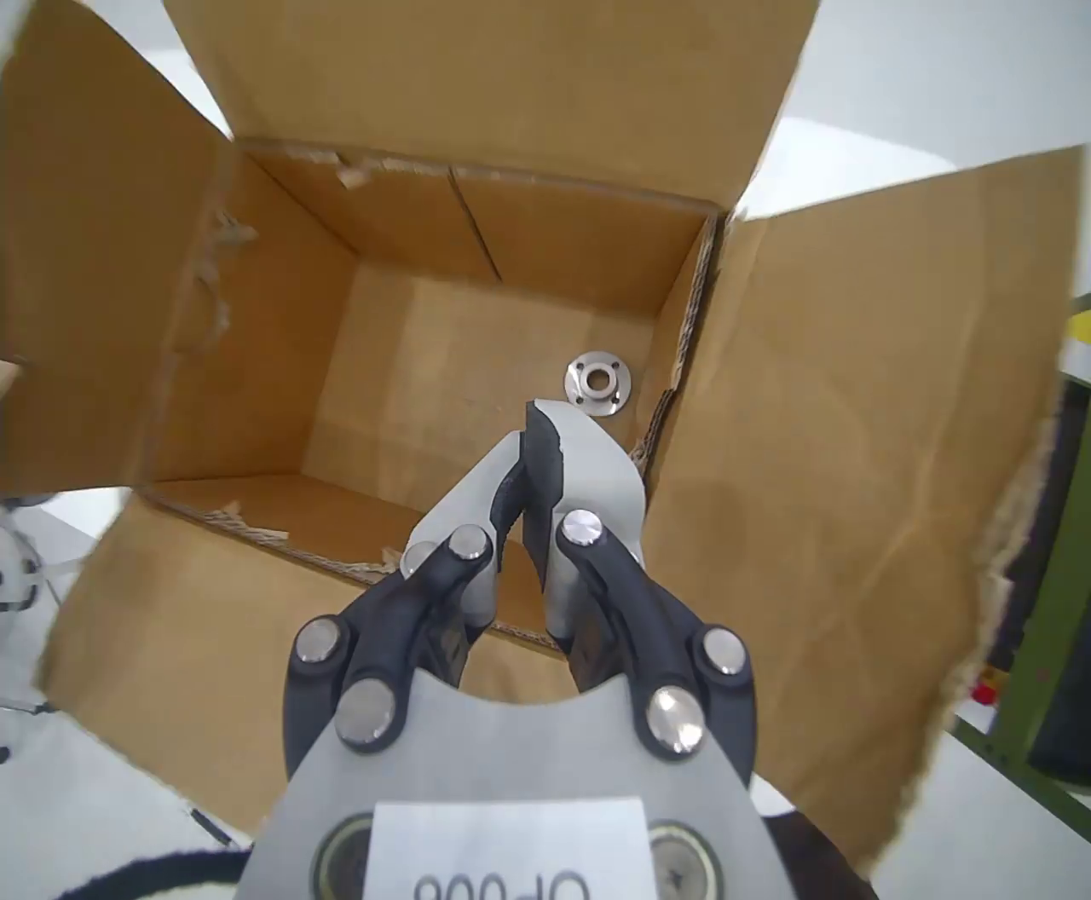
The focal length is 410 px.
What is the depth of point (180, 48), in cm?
44.1
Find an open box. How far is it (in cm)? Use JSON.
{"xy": [511, 87], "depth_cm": 16.2}
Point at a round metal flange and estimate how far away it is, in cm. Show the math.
Position in the image: (597, 384)
Edge pixels: (563, 384), (631, 384)
Span in the image = 631 − 563 = 68 px
True span ≈ 5.7 cm
Distance = focal length × true span / span in the image = 410 × 5.7 / 68 = 34.4 cm
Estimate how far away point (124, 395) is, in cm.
22.2
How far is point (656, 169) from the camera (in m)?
0.185
